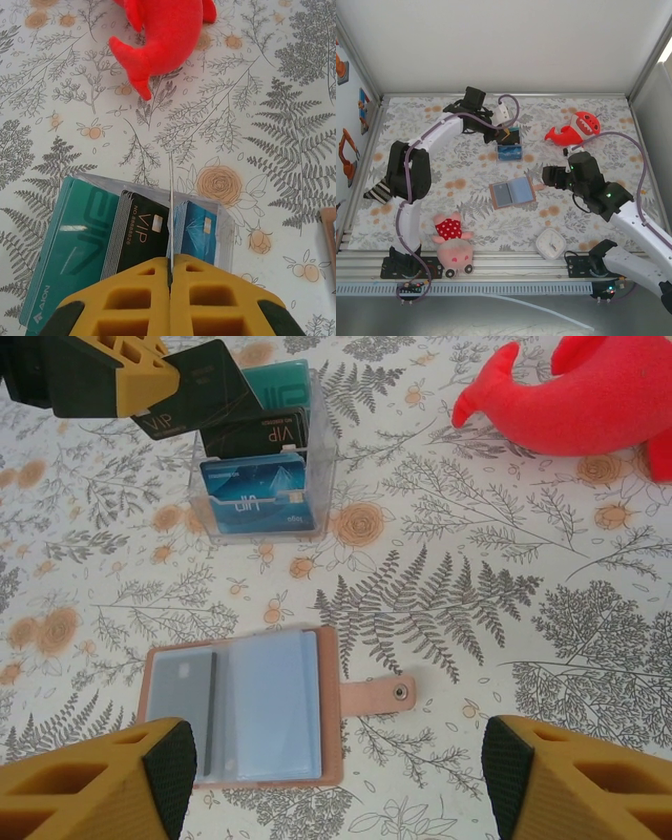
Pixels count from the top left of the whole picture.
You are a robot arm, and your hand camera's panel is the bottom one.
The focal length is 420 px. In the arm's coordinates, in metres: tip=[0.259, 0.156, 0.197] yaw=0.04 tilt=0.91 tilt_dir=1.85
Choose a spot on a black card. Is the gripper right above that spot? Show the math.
Black card: pixel (200, 387)
Spot straight below the gripper: (426, 755)
Offset right in the picture ≈ -0.103 m
Offset up in the picture ≈ 0.205 m
Picture right, in the arm's axes = (cos(yaw), sin(yaw)) = (cos(0.04), sin(0.04)) = (0.999, 0.040)
Picture up, in the arm's axes = (-sin(yaw), cos(yaw)) = (-0.040, 0.999)
Move = offset right * picture right + offset up * picture up = -0.103 * (0.999, 0.040) + 0.205 * (-0.040, 0.999) = (-0.111, 0.201) m
Target = tip + move = (0.259, 0.156) + (-0.111, 0.201) = (0.148, 0.357) m
Distance to move = sqrt((-0.111)^2 + 0.201^2) = 0.230 m
Lined up (within 0.02 m)? 0.230 >= 0.02, so no
